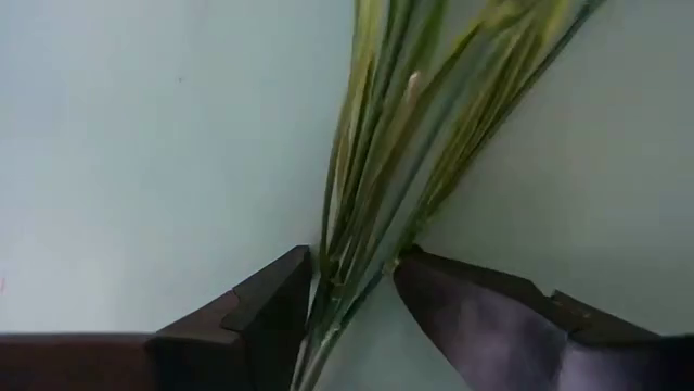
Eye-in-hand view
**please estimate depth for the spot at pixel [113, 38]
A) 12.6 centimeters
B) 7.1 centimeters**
A

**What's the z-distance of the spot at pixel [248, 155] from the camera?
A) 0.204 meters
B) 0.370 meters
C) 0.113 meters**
C

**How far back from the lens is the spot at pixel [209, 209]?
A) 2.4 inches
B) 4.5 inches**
B

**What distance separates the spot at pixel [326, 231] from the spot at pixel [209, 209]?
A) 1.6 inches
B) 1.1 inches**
A

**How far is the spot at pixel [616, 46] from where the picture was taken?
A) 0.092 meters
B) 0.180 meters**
A

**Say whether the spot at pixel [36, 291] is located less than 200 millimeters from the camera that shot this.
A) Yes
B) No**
A

